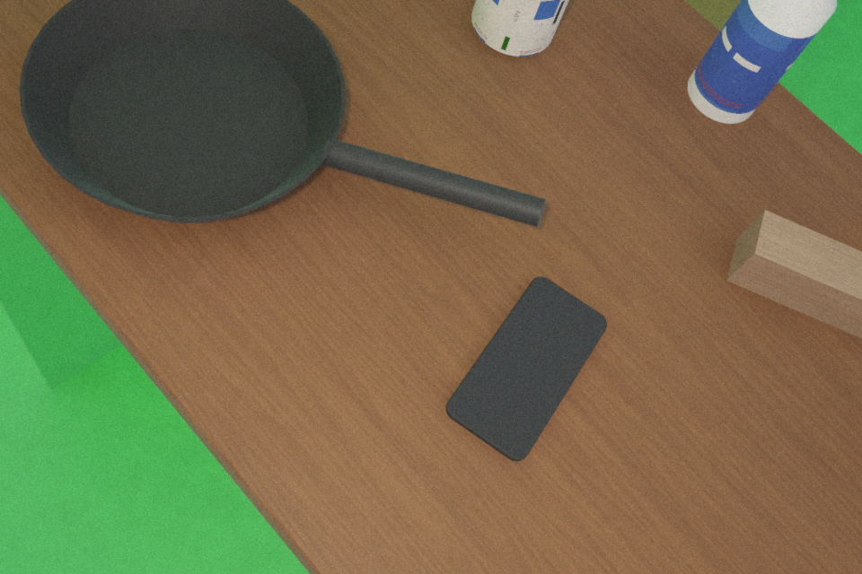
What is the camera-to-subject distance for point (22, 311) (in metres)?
1.270

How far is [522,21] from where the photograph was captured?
76.9 cm

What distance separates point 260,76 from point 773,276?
17.79 inches

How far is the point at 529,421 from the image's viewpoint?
649 millimetres

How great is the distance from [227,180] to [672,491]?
41.1cm

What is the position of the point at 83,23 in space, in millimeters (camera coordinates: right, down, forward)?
(-275, -209, 708)

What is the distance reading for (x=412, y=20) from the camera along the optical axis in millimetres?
812

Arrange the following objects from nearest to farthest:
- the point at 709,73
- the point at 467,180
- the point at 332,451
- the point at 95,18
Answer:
the point at 332,451, the point at 467,180, the point at 95,18, the point at 709,73

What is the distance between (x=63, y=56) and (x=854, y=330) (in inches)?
26.54

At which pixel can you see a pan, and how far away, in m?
(206,110), 0.724 m

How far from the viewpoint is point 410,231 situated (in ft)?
2.336

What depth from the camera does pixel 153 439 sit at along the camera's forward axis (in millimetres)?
1514

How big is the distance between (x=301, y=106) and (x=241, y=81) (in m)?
0.054

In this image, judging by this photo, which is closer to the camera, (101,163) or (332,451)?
(332,451)

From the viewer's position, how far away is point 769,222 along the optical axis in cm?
72.1

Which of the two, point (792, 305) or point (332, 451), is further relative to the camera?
point (792, 305)

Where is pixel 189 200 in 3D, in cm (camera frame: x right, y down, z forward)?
(-18.5, -6.6, 68.4)

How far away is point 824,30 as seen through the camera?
227.4 centimetres
